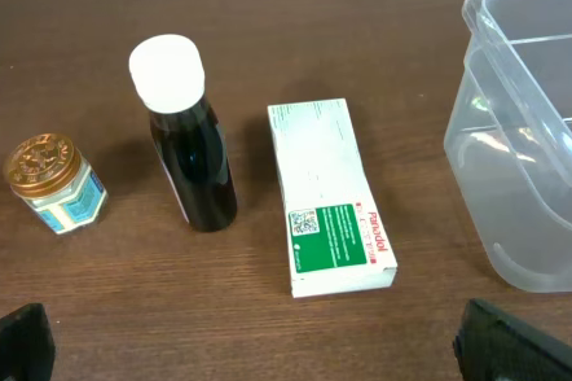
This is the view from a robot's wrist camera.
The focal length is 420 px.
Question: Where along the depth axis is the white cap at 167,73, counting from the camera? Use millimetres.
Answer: 173 mm

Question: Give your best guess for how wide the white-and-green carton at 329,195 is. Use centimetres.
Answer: 4.6 cm

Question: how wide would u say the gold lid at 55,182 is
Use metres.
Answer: 0.037 m

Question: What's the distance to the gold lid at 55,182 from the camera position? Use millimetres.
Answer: 225 mm

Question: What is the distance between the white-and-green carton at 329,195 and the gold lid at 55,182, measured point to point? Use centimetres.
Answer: 14.7 cm

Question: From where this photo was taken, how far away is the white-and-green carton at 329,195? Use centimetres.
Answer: 22.3 cm

